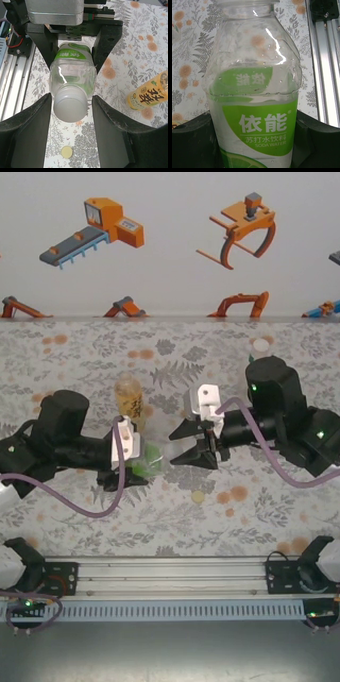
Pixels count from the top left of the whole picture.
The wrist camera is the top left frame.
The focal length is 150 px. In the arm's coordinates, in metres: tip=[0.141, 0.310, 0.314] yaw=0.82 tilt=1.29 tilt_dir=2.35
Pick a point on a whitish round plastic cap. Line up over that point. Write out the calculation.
Whitish round plastic cap: pixel (69, 110)
Where the gripper would land: (71, 97)
Error right in the picture ~ -0.002 m
Error up in the picture ~ -0.013 m
Picture right, in the arm's axes = (cos(yaw), sin(yaw)) = (cos(0.82), sin(0.82)) = (0.682, 0.731)
Picture up, in the arm's axes = (-sin(yaw), cos(yaw)) = (-0.731, 0.682)
Move = error right * picture right + error up * picture up = -0.002 * (0.682, 0.731) + (-0.013) * (-0.731, 0.682) = (0.008, -0.010) m
Target = tip + move = (0.141, 0.310) + (0.008, -0.010) = (0.149, 0.300) m
Distance to move = sqrt(0.008**2 + (-0.010)**2) = 0.013 m
Already lined up (within 0.02 m)? 0.013 < 0.02, so yes
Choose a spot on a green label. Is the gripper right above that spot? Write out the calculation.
Green label: pixel (71, 54)
Where the gripper would land: (71, 97)
Error right in the picture ~ 0.001 m
Error up in the picture ~ 0.063 m
Picture right, in the arm's axes = (cos(yaw), sin(yaw)) = (cos(0.82), sin(0.82)) = (0.682, 0.731)
Picture up, in the arm's axes = (-sin(yaw), cos(yaw)) = (-0.731, 0.682)
Move = error right * picture right + error up * picture up = 0.001 * (0.682, 0.731) + 0.063 * (-0.731, 0.682) = (-0.045, 0.044) m
Target = tip + move = (0.141, 0.310) + (-0.045, 0.044) = (0.096, 0.354) m
Distance to move = sqrt((-0.045)**2 + 0.044**2) = 0.063 m
Lined up (within 0.02 m)? 0.063 >= 0.02, so no
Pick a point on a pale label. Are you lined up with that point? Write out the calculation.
Pale label: pixel (154, 92)
Where the gripper would land: (71, 97)
Error right in the picture ~ 0.212 m
Error up in the picture ~ 0.068 m
Picture right, in the arm's axes = (cos(yaw), sin(yaw)) = (cos(0.82), sin(0.82)) = (0.682, 0.731)
Picture up, in the arm's axes = (-sin(yaw), cos(yaw)) = (-0.731, 0.682)
Move = error right * picture right + error up * picture up = 0.212 * (0.682, 0.731) + 0.068 * (-0.731, 0.682) = (0.095, 0.201) m
Target = tip + move = (0.141, 0.310) + (0.095, 0.201) = (0.236, 0.511) m
Distance to move = sqrt(0.095**2 + 0.201**2) = 0.222 m
Lined up (within 0.02 m)? 0.222 >= 0.02, so no
